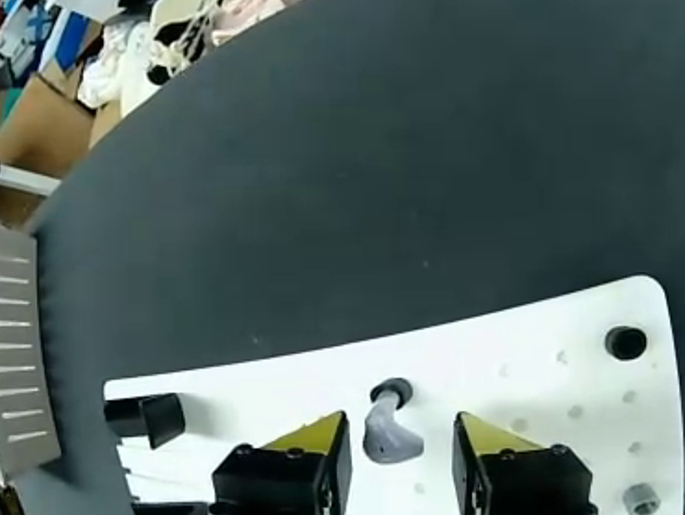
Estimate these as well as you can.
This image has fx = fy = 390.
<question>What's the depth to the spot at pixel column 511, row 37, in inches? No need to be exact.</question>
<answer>Somewhere near 5 inches.</answer>
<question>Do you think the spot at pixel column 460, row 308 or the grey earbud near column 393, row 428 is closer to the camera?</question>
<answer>The grey earbud near column 393, row 428, it seems.</answer>
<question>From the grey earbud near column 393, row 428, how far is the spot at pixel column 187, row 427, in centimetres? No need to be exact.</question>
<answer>My estimate is 13 centimetres.</answer>
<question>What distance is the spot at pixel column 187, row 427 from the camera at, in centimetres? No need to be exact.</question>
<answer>Close to 18 centimetres.</answer>
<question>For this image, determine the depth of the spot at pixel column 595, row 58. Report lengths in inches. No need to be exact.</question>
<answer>5 inches or so.</answer>
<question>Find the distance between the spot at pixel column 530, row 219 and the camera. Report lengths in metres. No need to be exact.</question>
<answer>Its depth is about 0.13 metres.</answer>
